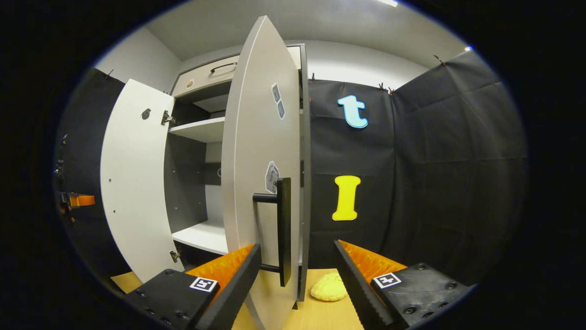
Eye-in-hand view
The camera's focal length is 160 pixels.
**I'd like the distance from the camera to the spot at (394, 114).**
93.2cm

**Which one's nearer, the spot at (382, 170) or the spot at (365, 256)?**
the spot at (365, 256)

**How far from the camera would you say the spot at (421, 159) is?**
70.9cm

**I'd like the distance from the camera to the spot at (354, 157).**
94.4cm

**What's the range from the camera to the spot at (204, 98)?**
50.9cm

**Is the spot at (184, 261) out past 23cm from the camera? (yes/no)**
yes

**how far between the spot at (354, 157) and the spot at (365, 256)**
92.0cm

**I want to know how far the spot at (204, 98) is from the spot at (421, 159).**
113.4cm

